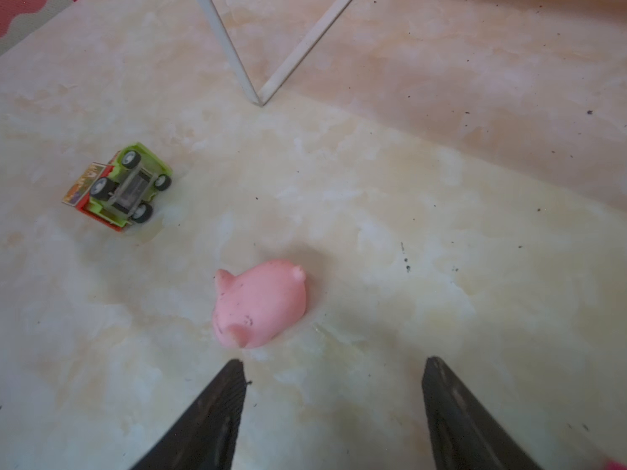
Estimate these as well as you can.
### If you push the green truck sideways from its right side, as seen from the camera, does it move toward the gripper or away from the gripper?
away from the gripper

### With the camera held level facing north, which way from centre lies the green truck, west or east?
west

